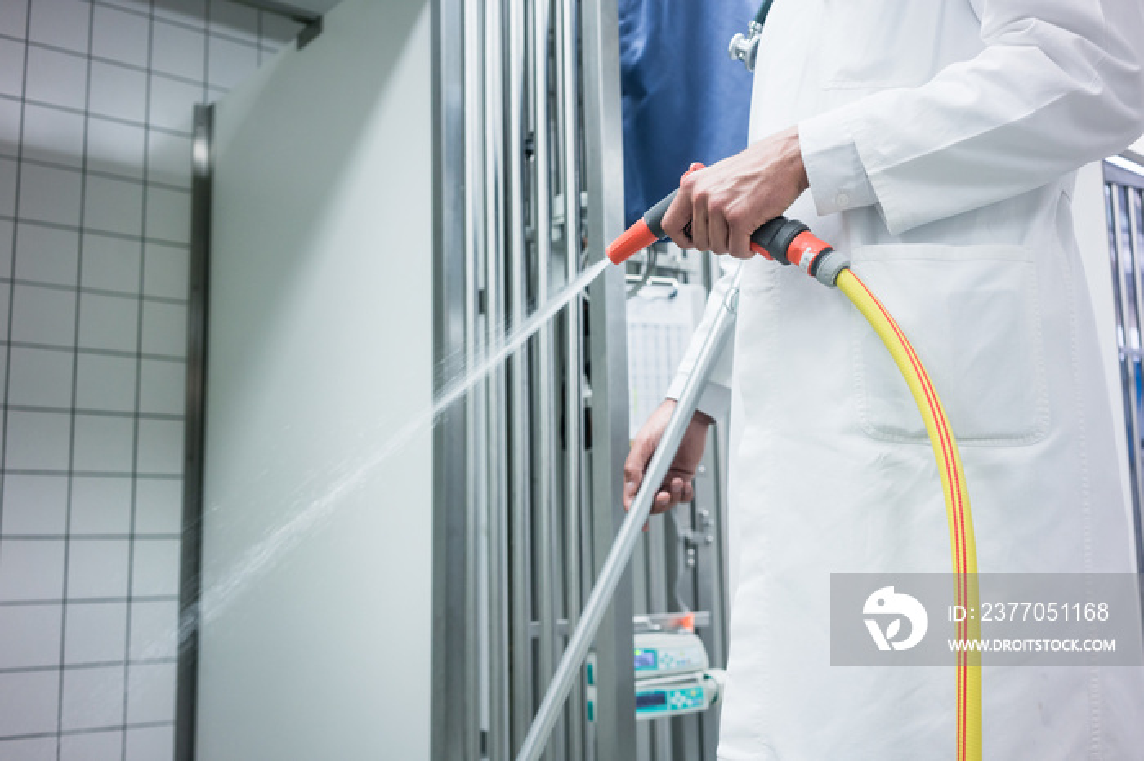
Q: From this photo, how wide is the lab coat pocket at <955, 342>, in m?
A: 0.16 m
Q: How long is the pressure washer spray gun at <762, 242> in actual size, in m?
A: 0.18 m
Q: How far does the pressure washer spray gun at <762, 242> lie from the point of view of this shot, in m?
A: 1.28 m
